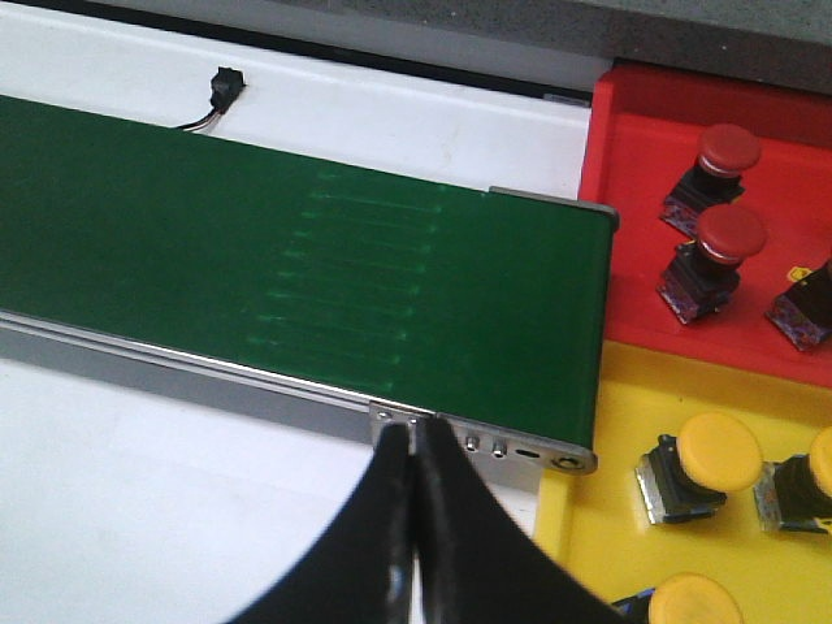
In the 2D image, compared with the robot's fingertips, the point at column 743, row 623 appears lower.
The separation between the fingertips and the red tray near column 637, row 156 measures 44.2 centimetres.
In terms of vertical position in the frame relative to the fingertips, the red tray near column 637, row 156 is further up.
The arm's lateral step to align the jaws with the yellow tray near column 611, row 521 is 10.4 centimetres right.
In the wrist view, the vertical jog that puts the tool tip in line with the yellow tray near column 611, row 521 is 16.7 centimetres down.
